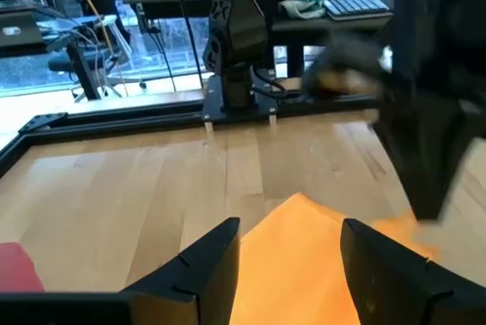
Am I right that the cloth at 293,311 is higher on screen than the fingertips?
no
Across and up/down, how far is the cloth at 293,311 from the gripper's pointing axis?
0.5 inches right / 5.5 inches down
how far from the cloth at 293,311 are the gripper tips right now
7.1 inches
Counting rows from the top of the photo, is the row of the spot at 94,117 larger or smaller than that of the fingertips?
smaller
